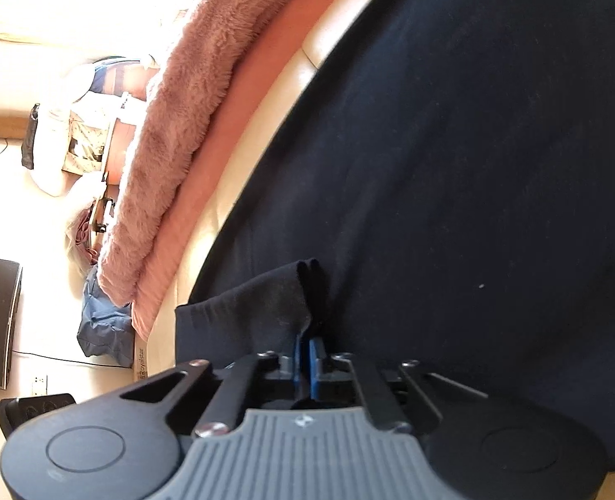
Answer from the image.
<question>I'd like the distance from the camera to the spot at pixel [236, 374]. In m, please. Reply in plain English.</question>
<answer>Depth: 0.081 meters.</answer>
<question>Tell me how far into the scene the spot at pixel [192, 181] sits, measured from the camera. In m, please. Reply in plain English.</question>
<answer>Around 0.418 meters.</answer>
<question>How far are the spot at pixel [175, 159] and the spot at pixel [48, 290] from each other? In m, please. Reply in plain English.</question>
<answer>I get 1.501 meters.</answer>
